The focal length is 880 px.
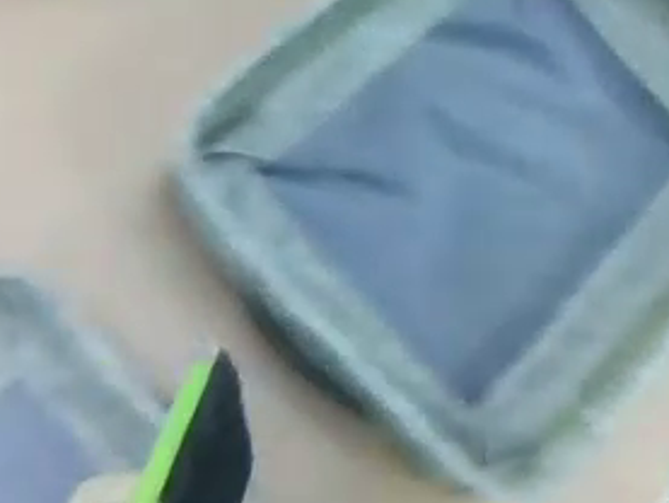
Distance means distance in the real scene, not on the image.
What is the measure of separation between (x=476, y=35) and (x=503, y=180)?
0.266 ft

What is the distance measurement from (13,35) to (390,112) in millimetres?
200

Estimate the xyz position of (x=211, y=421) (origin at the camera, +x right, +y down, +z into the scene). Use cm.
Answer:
(-1.9, 2.5, 12.9)

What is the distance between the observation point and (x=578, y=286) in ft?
1.472

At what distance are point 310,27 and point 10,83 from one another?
161 millimetres

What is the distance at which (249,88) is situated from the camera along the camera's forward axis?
38.0cm

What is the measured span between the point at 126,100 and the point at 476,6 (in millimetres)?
194

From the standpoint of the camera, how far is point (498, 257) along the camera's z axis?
0.443 m

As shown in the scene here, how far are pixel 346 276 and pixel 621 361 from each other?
14.0 cm

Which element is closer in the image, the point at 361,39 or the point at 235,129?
the point at 235,129

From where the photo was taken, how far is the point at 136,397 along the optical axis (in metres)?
0.322

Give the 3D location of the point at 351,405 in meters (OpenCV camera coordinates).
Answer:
(0.007, 0.075, 0.422)

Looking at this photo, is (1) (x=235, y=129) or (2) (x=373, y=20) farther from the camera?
(2) (x=373, y=20)

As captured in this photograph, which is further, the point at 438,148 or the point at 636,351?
the point at 438,148

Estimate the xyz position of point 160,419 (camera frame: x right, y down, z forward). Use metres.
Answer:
(-0.066, 0.064, 0.323)

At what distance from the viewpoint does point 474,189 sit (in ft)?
1.463

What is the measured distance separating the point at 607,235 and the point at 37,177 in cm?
29.7

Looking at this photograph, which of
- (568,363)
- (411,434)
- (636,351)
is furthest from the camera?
(568,363)

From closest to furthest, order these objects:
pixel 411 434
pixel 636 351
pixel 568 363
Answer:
pixel 411 434 → pixel 636 351 → pixel 568 363

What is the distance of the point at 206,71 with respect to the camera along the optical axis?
43.8cm

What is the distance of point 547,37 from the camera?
465 millimetres

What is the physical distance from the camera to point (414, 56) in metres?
0.450

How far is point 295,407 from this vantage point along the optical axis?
41.9 centimetres
